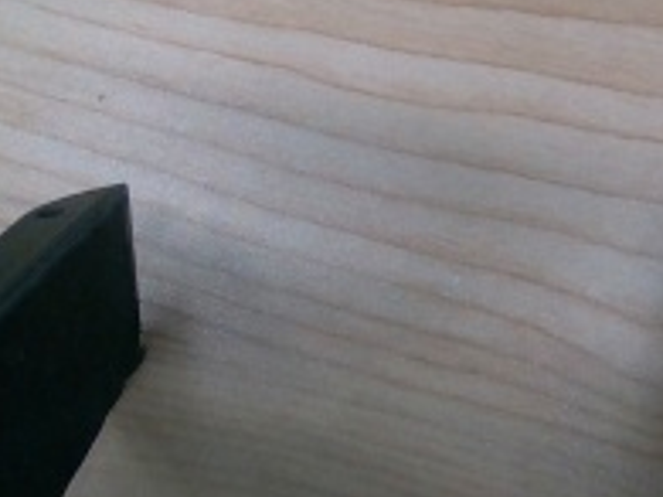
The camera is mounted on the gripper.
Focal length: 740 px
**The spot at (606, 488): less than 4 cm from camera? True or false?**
False

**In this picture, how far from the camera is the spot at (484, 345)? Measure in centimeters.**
10.0 cm

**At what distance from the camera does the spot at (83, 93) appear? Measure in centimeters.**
12.0 cm

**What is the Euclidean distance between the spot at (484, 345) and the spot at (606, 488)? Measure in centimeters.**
2.3 cm

